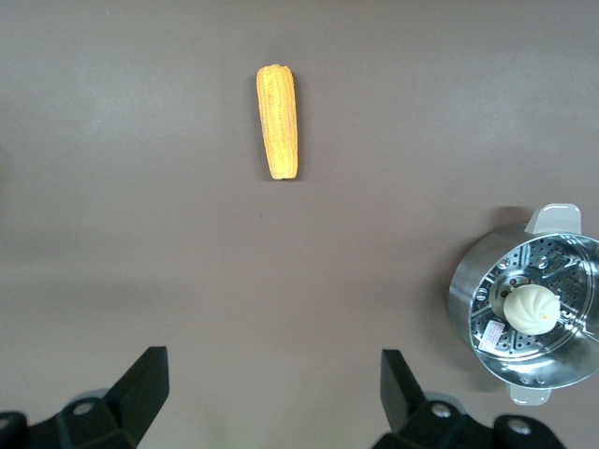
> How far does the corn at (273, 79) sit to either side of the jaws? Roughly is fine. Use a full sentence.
Lining my fingers up with the corn takes a sideways move of 2 cm left.
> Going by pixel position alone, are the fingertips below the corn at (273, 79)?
Yes.
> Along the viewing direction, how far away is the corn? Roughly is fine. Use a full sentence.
From where the picture was taken, the corn is about 48 cm away.
